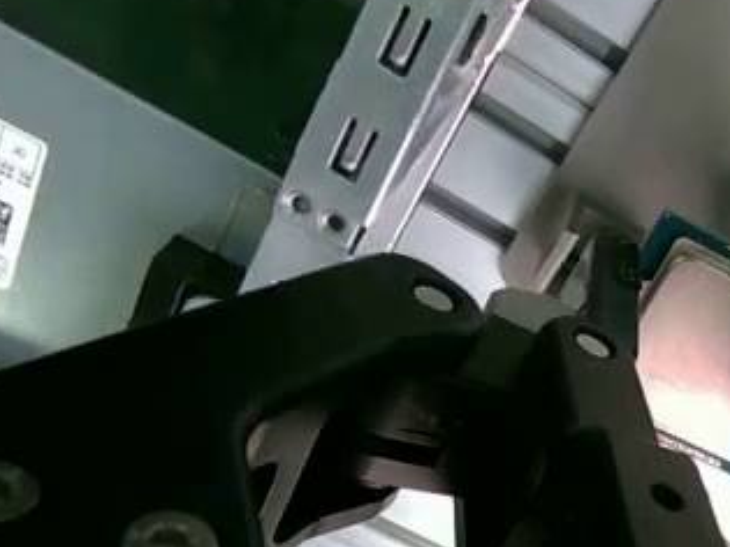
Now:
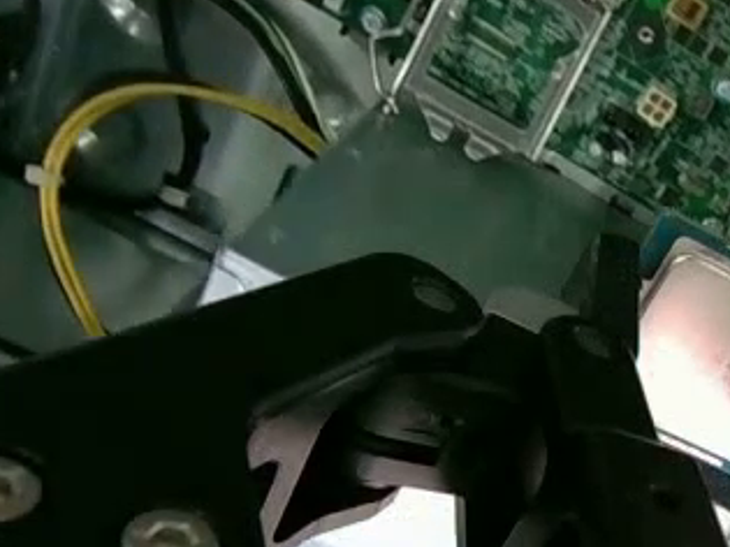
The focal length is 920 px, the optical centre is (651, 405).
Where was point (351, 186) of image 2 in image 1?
out of view
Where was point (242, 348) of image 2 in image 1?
on the gripper
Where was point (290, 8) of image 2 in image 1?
out of view
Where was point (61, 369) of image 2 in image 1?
on the gripper
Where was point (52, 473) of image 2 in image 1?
on the gripper
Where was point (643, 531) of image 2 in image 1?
on the gripper
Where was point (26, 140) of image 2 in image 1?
out of view
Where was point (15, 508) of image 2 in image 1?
on the gripper
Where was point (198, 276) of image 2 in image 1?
out of view
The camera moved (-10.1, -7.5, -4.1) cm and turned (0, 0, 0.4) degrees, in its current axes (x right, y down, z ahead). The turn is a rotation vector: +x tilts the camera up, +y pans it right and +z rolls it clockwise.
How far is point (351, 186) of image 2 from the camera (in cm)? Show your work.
Match in image 1: out of view, so can't triangulate
Depth ≈ 23.5 cm
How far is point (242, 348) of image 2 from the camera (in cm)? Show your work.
Match in image 1: it moves with the camera, so can't triangulate
Depth ≈ 8.6 cm
